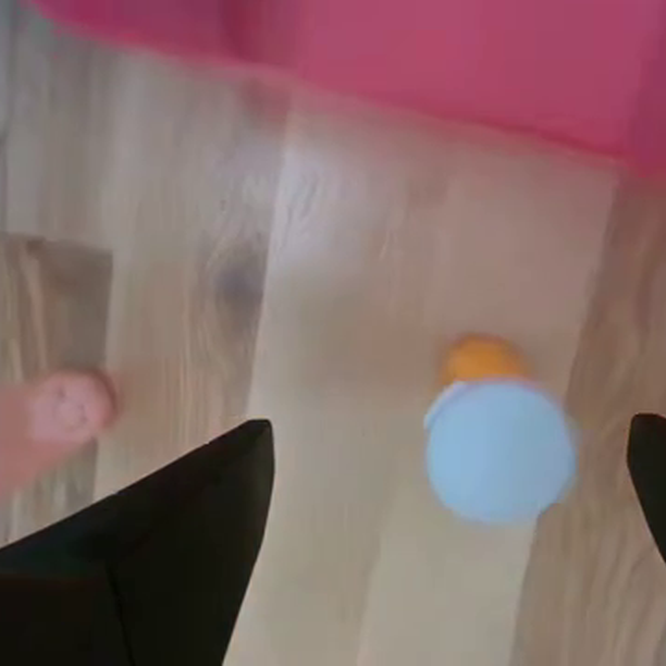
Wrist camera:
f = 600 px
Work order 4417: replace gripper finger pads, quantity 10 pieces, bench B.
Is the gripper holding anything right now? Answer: No, its black fingers are open and don't appear to be gripping anything.
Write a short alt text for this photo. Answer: A blurry view between black gripper fingers of a light blue round object and an orange one on a wood-look surface.
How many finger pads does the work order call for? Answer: 10 pieces
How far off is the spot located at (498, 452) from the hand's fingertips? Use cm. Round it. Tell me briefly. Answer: approx 1 cm
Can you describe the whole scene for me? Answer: Two black gripper fingers reach in over a surface with a wood-plank look. Between them are a pale blue round object and a small orange one right beside it, while a pinkish-orange object lies off to the left. Something large and bright pink fills the top edge, and the picture is rather blurry.
